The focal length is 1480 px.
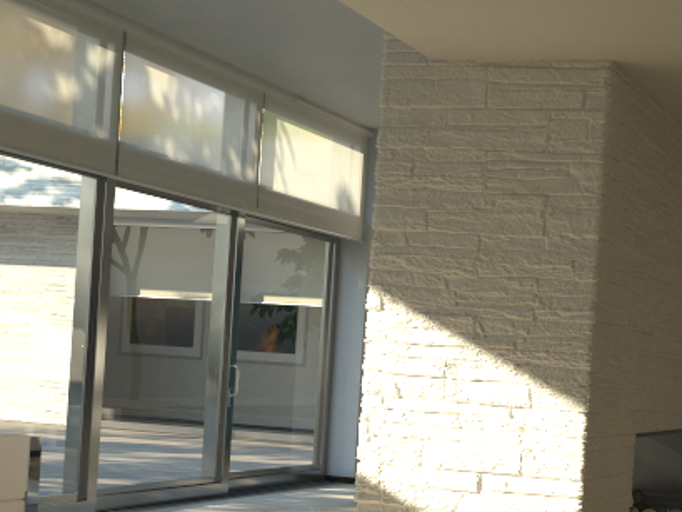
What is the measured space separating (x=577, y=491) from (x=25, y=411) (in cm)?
518

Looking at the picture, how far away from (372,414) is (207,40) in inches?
229

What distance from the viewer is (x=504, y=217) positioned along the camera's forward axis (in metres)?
4.26

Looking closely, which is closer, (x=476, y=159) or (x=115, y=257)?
(x=476, y=159)

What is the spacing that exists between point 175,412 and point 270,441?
169 cm

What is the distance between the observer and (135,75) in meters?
9.51

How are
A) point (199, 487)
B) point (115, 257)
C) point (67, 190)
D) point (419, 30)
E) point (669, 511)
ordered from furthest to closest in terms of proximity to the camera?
point (199, 487), point (115, 257), point (67, 190), point (669, 511), point (419, 30)

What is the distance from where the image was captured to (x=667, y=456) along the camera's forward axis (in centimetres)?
718

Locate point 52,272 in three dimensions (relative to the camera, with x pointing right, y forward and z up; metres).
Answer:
(-1.66, 8.87, -0.11)

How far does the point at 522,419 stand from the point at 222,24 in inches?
219

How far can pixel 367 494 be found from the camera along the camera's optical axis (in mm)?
4357

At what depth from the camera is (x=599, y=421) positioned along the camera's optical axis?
422 centimetres

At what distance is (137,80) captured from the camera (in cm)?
953

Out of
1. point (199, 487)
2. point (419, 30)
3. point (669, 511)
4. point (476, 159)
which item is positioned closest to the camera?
point (419, 30)

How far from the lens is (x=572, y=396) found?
13.5ft

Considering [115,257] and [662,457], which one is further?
[115,257]

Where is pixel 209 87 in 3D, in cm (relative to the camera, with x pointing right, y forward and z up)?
(-88, 1035, 113)

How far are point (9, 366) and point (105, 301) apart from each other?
95cm

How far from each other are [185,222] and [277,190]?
112 cm

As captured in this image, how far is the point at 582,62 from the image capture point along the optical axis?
13.8ft

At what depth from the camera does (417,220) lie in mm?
4360

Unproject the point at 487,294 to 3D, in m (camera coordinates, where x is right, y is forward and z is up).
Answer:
(0.42, 4.26, -0.11)
